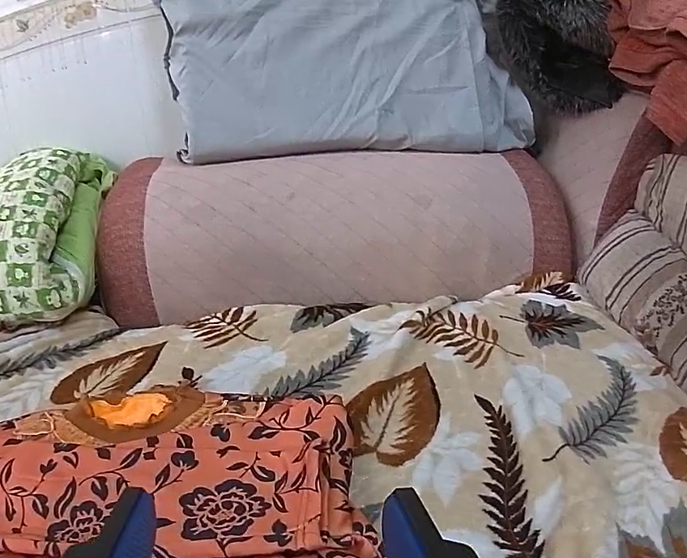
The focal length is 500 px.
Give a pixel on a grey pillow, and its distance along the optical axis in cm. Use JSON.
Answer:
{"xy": [336, 57], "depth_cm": 80.5}

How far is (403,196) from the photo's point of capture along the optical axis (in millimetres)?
784

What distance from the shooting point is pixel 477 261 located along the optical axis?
79.3 cm

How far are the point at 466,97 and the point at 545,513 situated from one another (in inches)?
27.60

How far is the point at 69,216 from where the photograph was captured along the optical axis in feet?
2.422

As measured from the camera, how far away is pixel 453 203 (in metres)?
0.791

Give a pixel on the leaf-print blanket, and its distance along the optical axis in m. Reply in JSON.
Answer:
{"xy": [562, 440], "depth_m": 0.454}

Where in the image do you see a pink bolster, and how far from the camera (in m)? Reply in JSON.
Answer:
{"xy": [336, 235], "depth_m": 0.756}

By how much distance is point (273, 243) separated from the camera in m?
0.743

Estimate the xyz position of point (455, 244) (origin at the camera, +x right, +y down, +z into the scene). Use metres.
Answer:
(0.180, -0.057, 0.784)

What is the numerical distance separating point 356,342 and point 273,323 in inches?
5.07

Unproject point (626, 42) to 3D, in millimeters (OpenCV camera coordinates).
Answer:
(522, -444, 722)

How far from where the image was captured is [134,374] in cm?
58.6

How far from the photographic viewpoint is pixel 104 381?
22.37 inches

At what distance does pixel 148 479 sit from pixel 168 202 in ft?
1.562

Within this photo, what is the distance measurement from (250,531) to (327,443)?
120mm

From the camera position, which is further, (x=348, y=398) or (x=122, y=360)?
(x=122, y=360)

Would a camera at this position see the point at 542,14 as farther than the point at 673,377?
Yes

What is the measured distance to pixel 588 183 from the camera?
0.836 metres

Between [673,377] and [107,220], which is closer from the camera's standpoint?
[673,377]
